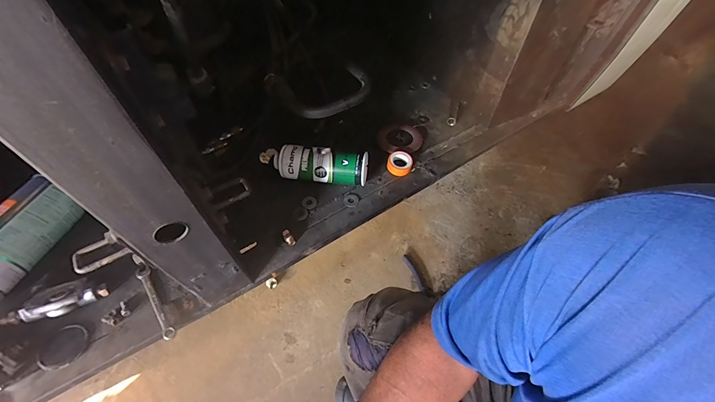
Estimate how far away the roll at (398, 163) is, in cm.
63.2
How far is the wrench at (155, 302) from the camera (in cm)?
48.3
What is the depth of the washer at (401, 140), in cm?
67.9
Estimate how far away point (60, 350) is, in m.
0.436
